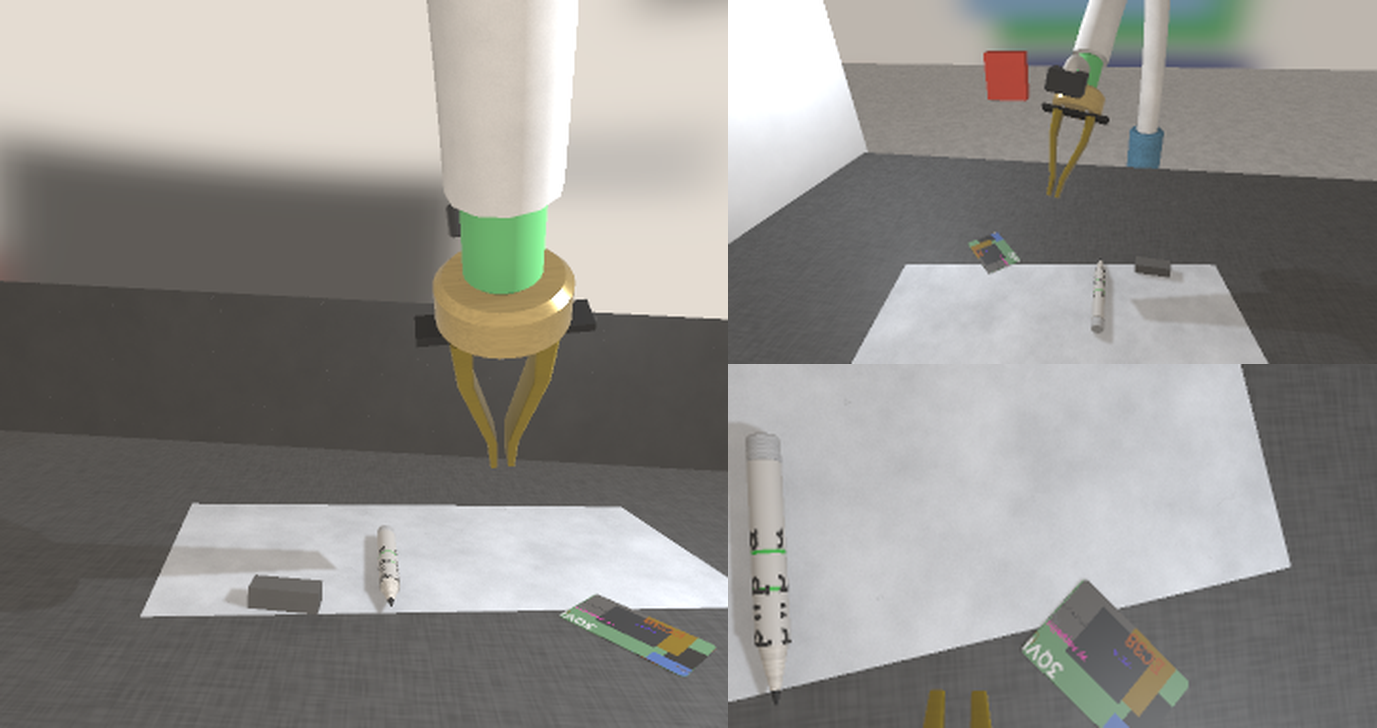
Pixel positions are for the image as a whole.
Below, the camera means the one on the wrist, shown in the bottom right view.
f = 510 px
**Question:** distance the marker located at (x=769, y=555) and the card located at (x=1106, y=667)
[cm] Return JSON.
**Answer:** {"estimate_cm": 18.2}

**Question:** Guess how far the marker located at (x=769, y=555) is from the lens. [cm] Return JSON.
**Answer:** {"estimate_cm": 22.0}

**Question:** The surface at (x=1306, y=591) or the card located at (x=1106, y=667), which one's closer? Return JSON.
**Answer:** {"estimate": "card located at (x=1106, y=667)"}

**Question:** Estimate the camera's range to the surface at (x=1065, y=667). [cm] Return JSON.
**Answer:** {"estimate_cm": 27.8}

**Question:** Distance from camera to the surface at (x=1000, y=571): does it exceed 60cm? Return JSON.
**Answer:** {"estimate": false}

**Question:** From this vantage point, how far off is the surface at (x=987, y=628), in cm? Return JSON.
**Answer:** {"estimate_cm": 26.7}

